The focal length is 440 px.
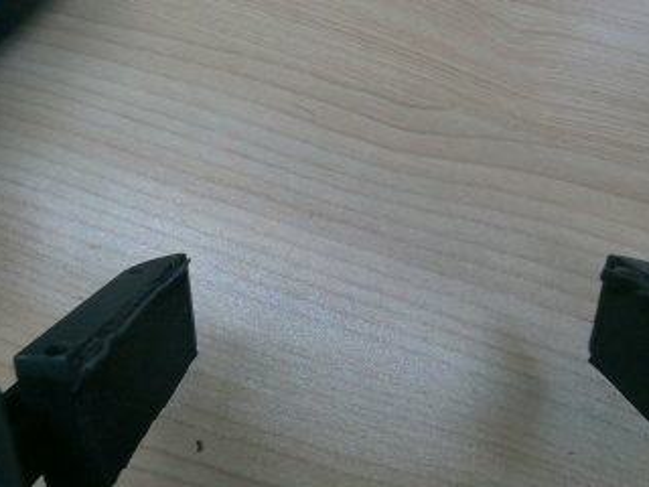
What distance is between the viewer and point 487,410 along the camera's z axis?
0.106m

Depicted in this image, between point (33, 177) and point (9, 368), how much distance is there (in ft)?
0.180

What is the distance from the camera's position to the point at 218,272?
0.121 metres

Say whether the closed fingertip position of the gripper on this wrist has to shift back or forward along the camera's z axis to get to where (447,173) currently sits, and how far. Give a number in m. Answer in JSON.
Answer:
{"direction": "forward", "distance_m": 0.022}

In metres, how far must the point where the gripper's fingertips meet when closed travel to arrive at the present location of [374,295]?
0.010

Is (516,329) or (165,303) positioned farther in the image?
(516,329)

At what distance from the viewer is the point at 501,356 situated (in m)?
0.111

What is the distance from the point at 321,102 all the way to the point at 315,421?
3.80 inches

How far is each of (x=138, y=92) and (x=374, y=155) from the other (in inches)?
3.11

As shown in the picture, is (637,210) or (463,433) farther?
(637,210)

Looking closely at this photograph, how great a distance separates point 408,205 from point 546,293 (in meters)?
0.045

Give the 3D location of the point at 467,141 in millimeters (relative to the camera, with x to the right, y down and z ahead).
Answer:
(46, -33, 138)

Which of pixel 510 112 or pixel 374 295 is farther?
pixel 510 112

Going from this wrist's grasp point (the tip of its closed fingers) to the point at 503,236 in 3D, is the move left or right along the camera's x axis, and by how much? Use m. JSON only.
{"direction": "right", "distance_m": 0.036}

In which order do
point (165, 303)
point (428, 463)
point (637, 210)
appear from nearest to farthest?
1. point (165, 303)
2. point (428, 463)
3. point (637, 210)

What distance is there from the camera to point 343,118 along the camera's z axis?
0.141 metres

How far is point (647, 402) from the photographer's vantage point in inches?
2.81

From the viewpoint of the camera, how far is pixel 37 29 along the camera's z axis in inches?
6.18

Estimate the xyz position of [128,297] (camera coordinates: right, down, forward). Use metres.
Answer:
(-0.031, 0.008, 0.071)

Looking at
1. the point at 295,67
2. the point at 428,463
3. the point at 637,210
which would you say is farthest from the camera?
the point at 295,67

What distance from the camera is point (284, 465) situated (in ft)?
0.336

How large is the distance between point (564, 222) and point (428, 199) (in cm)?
4.1

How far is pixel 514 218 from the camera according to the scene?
12.7cm

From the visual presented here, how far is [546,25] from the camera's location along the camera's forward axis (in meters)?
0.159

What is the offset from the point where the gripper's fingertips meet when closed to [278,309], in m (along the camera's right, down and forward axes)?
(-0.028, 0.011, 0.005)

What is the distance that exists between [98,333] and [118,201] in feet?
0.253

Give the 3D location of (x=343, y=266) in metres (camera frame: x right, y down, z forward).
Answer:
(0.005, 0.006, 0.121)
